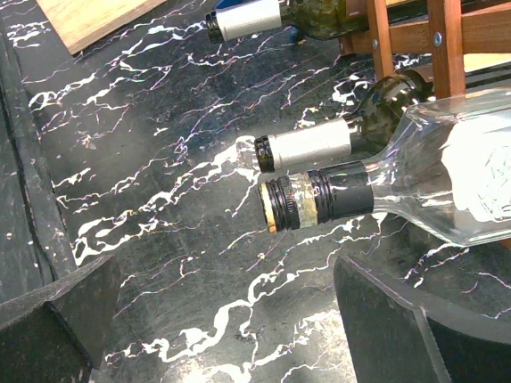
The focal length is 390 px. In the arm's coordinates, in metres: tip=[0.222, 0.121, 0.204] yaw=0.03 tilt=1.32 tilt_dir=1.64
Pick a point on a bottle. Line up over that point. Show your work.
Bottle: pixel (468, 173)
Where the gripper would land: (262, 334)
Error right in the image ≈ 0.107 m
Error up in the image ≈ 0.042 m
Image right, in the arm's axes = (cos(yaw), sin(yaw)) = (cos(0.03), sin(0.03)) = (1.000, 0.030)
Image up, in the arm's axes = (-sin(yaw), cos(yaw)) = (-0.030, 1.000)
Move = error right · image right + error up · image up = 0.107 · (1.000, 0.030) + 0.042 · (-0.030, 1.000) = (0.106, 0.045) m
New position = tip + move = (0.222, 0.121) + (0.106, 0.045) = (0.328, 0.166) m
Length of the move = √(0.106² + 0.045²) = 0.115 m
Lined up already (within 0.02 m)? 0.115 ≥ 0.02, so no
